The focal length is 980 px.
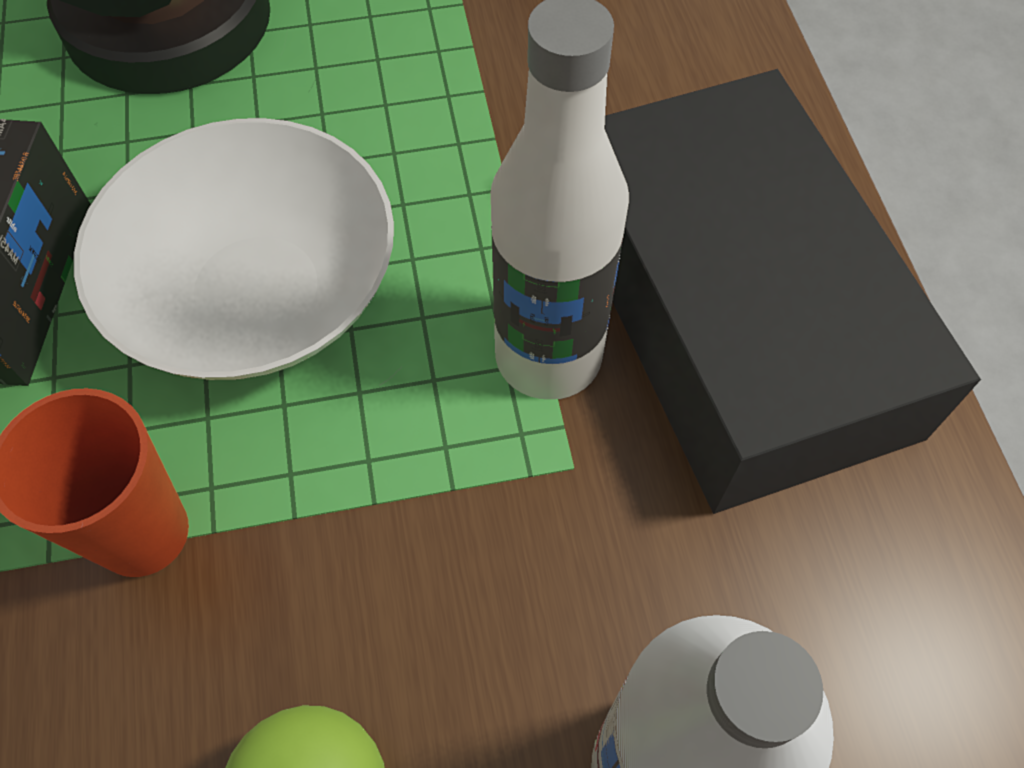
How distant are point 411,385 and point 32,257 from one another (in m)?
0.22

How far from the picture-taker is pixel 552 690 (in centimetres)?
46.3

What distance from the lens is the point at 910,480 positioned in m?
0.51

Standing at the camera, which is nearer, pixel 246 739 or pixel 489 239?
pixel 246 739

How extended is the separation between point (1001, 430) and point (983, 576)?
82.8 centimetres

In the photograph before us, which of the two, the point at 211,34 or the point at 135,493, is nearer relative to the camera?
the point at 135,493

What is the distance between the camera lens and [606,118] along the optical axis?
53.7 cm

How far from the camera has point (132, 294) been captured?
1.770 feet

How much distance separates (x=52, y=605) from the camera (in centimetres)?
48.2

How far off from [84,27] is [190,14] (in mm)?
66

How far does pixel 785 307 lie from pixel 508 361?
143mm

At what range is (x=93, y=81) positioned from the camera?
0.64 meters

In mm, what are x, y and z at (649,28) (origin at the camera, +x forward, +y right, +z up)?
(668, 94, 243)

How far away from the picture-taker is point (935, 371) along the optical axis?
46.3 centimetres

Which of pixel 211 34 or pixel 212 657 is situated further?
pixel 211 34

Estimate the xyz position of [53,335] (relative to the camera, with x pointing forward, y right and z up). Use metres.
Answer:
(0.552, -0.259, 0.027)

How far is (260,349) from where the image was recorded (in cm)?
54.2
